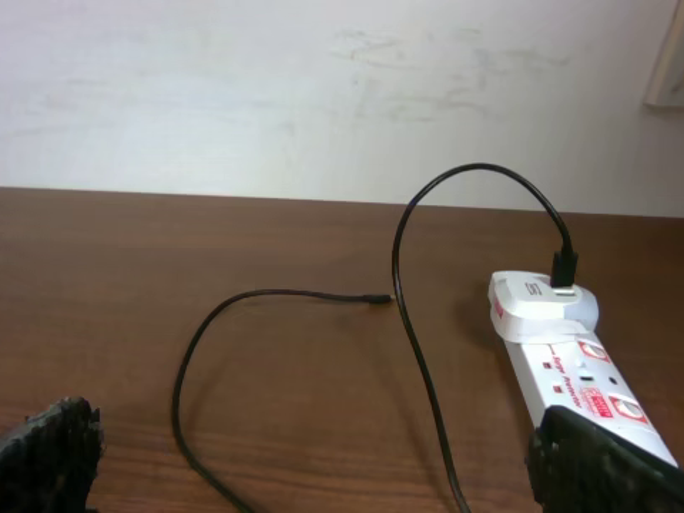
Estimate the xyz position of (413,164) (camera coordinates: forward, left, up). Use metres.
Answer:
(0.594, -0.091, 0.117)

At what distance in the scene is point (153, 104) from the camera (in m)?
0.567

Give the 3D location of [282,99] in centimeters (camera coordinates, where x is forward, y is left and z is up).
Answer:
(56.0, 7.2, 19.2)

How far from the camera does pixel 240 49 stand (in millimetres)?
532

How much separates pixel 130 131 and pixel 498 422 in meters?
0.540

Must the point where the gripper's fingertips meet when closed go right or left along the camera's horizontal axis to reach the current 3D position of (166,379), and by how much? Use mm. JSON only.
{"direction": "left", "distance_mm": 123}

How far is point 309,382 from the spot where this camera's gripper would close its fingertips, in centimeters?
24.8

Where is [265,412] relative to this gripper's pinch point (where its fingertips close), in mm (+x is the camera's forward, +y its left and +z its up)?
(215, 47, -71)

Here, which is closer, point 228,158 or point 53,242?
point 53,242

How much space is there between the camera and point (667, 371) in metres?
0.363

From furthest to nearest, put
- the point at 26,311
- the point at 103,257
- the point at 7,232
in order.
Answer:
the point at 7,232 → the point at 103,257 → the point at 26,311

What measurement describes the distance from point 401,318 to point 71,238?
1.244ft

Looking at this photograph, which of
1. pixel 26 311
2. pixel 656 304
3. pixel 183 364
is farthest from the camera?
pixel 656 304

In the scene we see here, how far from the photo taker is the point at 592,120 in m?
0.559

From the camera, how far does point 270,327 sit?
38.9 cm

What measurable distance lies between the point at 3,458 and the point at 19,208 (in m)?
0.628

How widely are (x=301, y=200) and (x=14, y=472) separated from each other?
56.5 centimetres

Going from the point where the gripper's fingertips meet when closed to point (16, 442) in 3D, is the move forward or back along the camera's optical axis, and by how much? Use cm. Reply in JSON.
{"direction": "back", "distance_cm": 2.5}

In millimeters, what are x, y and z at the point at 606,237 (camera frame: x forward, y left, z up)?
(560, -312, 23)

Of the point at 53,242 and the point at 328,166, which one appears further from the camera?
the point at 328,166

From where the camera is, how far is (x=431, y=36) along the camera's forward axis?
0.520 metres

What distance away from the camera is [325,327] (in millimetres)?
392

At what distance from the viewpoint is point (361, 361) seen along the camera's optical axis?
358mm

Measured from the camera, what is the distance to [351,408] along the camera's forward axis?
316 mm

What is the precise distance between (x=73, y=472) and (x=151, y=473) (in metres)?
0.211

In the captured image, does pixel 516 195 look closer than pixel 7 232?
No

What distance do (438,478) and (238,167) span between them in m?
0.455
